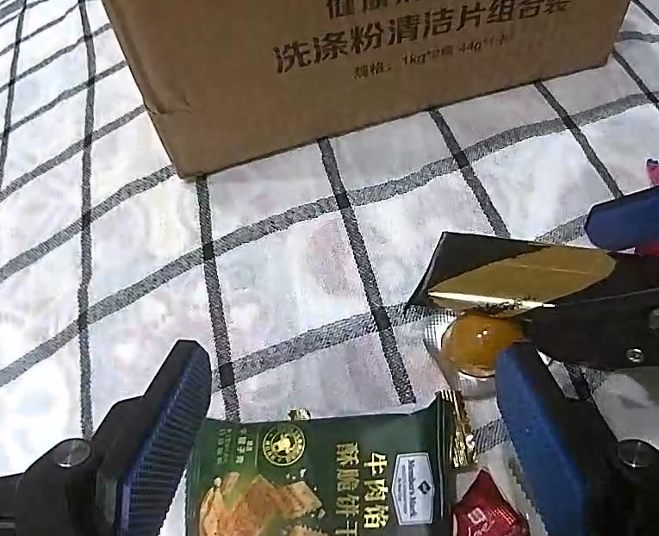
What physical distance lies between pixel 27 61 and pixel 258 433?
30.2 cm

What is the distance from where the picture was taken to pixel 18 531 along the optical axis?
0.06m

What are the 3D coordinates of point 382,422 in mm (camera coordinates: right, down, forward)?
(15, 46, 152)

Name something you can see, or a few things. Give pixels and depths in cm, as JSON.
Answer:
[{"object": "green cracker packet", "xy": [313, 491], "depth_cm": 14.7}, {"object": "checked tablecloth", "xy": [15, 233], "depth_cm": 23.0}]

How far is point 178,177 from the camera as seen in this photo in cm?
23.6

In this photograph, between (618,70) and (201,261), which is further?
(618,70)

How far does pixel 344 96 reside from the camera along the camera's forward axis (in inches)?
8.45

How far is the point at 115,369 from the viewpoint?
0.19 m

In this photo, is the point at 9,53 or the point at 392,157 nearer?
the point at 392,157

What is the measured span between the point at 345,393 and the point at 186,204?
109 millimetres

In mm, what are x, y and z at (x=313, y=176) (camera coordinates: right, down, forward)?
(-7, -40, 229)

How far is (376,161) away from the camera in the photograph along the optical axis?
22.9 centimetres

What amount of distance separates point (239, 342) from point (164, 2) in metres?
0.12

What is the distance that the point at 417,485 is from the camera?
13.8 cm

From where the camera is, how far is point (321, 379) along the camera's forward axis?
0.606 feet

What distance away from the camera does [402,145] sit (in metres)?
0.23

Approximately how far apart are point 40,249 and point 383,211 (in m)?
0.16

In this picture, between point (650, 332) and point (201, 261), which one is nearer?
point (650, 332)
